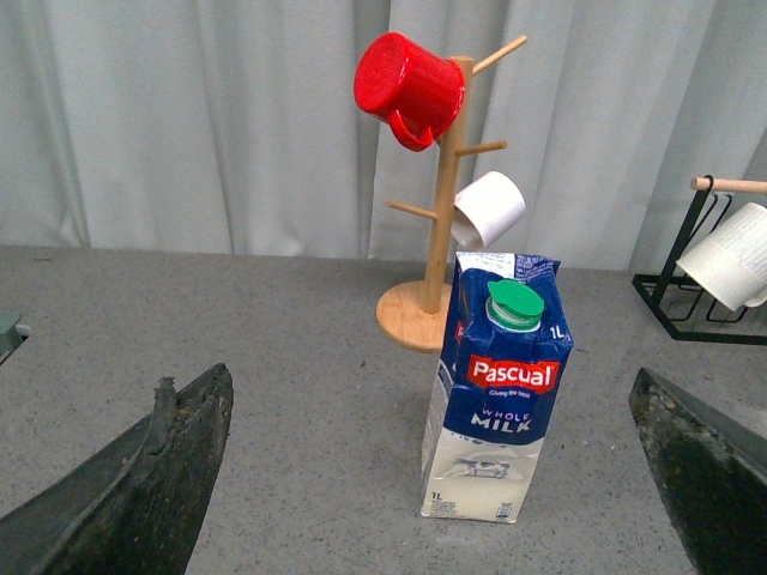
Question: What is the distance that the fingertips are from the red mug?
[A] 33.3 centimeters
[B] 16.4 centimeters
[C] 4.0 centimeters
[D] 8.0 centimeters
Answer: [A]

